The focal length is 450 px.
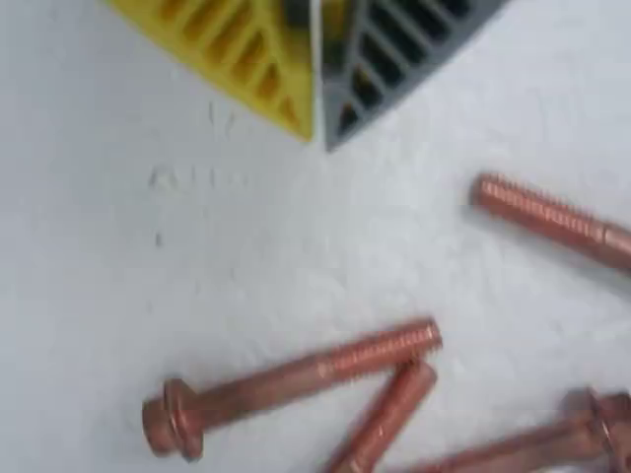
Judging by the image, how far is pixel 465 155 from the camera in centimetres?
18.2

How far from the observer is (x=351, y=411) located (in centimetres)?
18.4

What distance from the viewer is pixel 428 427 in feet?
0.580

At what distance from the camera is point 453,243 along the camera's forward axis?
181 millimetres

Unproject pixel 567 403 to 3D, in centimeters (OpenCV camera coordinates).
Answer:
(10.1, 6.6, 17.2)

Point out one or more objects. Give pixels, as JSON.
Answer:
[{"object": "white mat", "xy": [119, 297]}]

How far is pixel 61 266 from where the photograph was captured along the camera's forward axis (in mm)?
195

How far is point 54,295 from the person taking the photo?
0.194m

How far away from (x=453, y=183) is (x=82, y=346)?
0.555 feet

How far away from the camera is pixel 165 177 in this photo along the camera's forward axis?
7.64 inches

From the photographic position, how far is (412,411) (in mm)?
173

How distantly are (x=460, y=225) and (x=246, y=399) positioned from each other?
108 millimetres

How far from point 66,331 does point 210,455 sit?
80 mm

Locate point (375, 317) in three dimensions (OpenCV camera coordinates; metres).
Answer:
(0.029, 0.035, 0.182)

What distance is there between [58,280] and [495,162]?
0.190 meters
